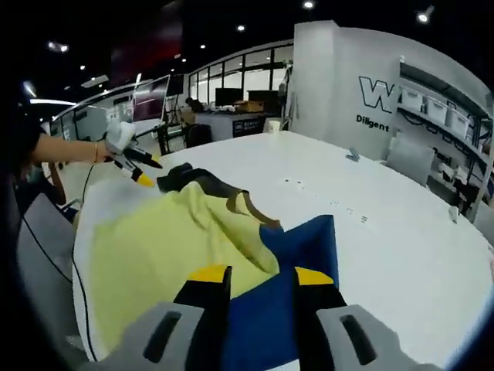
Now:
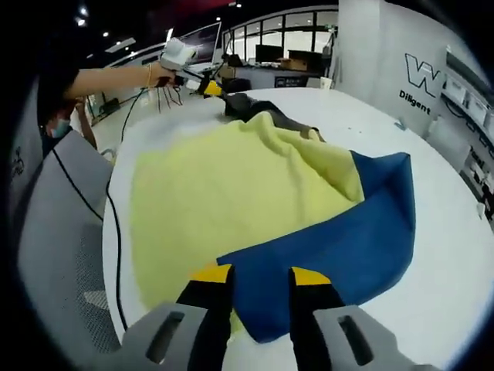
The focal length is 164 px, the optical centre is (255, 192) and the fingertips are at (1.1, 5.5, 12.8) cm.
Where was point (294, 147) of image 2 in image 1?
[214, 220]
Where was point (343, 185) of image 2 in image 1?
[257, 258]
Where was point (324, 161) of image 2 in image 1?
[239, 236]
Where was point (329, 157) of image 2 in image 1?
[242, 233]
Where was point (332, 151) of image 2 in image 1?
[244, 228]
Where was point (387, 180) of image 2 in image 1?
[305, 249]
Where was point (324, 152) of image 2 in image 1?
[238, 228]
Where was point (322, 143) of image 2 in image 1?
[242, 213]
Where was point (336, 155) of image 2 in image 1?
[247, 232]
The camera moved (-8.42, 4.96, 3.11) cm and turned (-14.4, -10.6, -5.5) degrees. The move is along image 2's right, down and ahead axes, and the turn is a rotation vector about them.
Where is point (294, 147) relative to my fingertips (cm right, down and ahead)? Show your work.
Match in image 1: (214, 220)
Lens distortion: small
With the camera's turn undone = (214, 220) rotated by (14.4, 10.6, 5.5) degrees = (245, 176)
Parallax in x = 245 − 294 = -49 px
Pixels from centre = 245 − 255 = -10 px
Depth = (focal length × move right − pixels from centre × move ahead) / parallax = (164 × (-8.42) − (-10) × 3.11) / (-49) = (-1380.88 − (-31.1)) / (-49) = -1349.78 / (-49) = 27.5 cm
Right of the camera ≈ 6.9 cm
Down from the camera ≈ -8.1 cm
From the fingertips = (right, down, depth) − fingertips = (6.9, -8.1, 27.5) − (1.1, 5.5, 12.8) = (5.8, -13.6, 14.7) cm
If I closed now, would that point be between the fingertips? no
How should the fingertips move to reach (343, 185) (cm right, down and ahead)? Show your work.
Match in image 1: (257, 258)
Lens distortion: too large to triangulate
Estimated depth ≈ 20.7 cm
Right of the camera ≈ 12.4 cm
Down from the camera ≈ -1.1 cm
From the fingertips = (right, down, depth) − fingertips = (12.4, -1.1, 20.7) − (1.1, 5.5, 12.8) = (11.3, -6.6, 7.9) cm
If I closed now, would that point be between the fingertips? no
